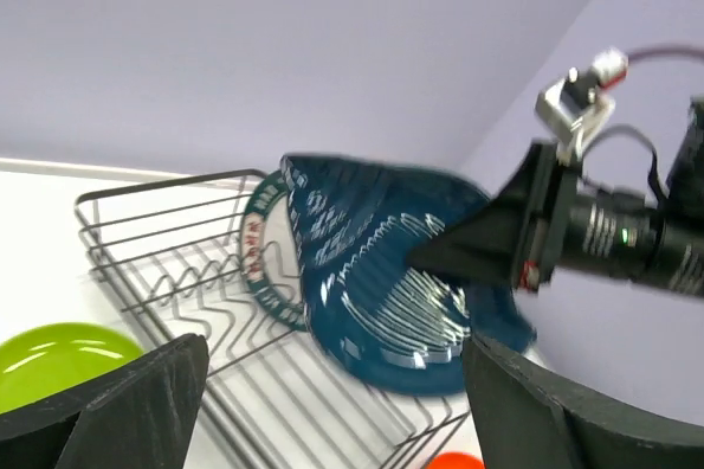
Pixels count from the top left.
Determine the axial distance between the fingertips and the dish rack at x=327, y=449.
a: 20.5 centimeters
b: 10.4 centimeters
Answer: b
Determine the axial distance between the fingertips and the lime plate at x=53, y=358.
a: 3.2 centimeters
b: 30.0 centimeters
c: 6.7 centimeters
d: 14.2 centimeters
Answer: d
How far across, left or right, is the lime plate from the jaws?
a: left by 27.5 centimeters
b: right by 27.5 centimeters
Answer: a
Is the tool tip left of the dish rack?
a: No
b: Yes
Answer: a
